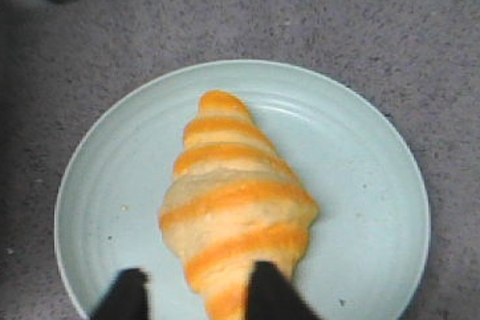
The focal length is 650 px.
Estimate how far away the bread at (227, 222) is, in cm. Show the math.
Physical size ≈ 7.5 cm
Opposite edges: (177, 255), (298, 178)
Size in pixels = sqrt((298 - 177)^2 + (255 - 178)^2) = 143 px
Depth = focal length * physical size / size in pixels = 650 * 7.5 / 143 = 34.1 cm
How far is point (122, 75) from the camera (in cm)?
44.8
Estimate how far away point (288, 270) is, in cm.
32.6
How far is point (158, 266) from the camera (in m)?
0.355
